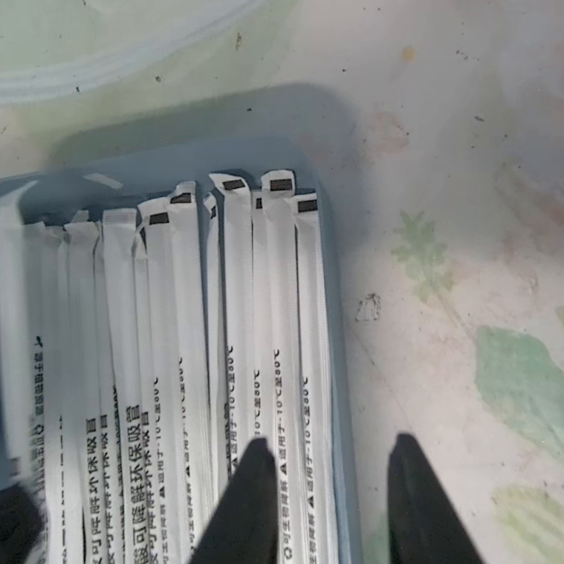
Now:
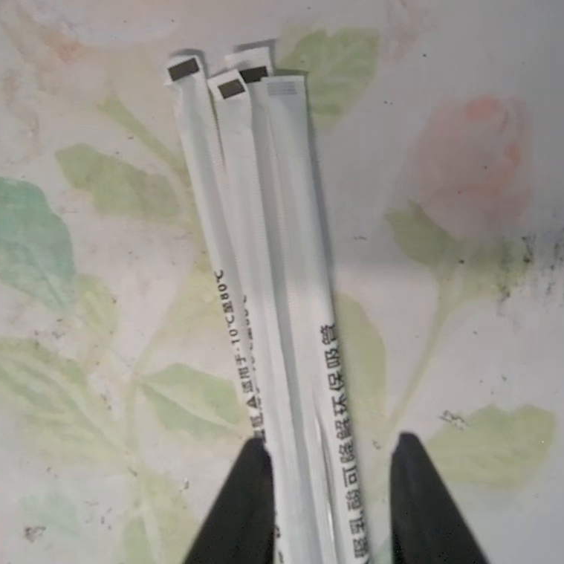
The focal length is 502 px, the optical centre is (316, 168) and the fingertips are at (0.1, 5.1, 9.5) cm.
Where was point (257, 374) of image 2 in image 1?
out of view
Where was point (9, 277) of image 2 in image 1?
[516, 425]
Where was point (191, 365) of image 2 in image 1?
out of view
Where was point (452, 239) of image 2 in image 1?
out of view
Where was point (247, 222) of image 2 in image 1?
out of view
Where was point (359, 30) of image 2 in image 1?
out of view
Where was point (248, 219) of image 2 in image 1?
out of view
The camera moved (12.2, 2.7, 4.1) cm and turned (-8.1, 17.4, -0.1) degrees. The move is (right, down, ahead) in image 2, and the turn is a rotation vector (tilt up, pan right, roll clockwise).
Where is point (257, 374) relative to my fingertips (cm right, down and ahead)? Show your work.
In image 1: out of view, so can't triangulate
Depth by eye ≈ 16.9 cm
Right of the camera ≈ -2.0 cm
Down from the camera ≈ 6.4 cm
From the fingertips = (right, down, depth) − fingertips = (-2.0, 6.4, 16.9) − (0.1, 5.1, 9.5) = (-2.1, 1.3, 7.4) cm
Between the fingers? no
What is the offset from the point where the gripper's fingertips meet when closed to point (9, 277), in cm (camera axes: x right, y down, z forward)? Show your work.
In image 1: (516, 425)
Lens distortion: small
With the camera's turn undone = (516, 425) rotated by (8.1, -17.4, 0.1) degrees = (347, 327)
Parallax in x = 347 − 9 = 338 px
Pixels from centre = 347 − 316 = 31 px
Depth = (focal length × move right − pixels from centre × move ahead) / parallax = (502 × 12.2 − 31 × 4.1) / 338 = (6124.4 − 127.1) / 338 = 5997.3 / 338 = 17.7 cm
Right of the camera ≈ -10.9 cm
Down from the camera ≈ 3.6 cm
From the fingertips = (right, down, depth) − fingertips = (-10.9, 3.6, 17.7) − (0.1, 5.1, 9.5) = (-11.0, -1.5, 8.2) cm
Between the fingers? no
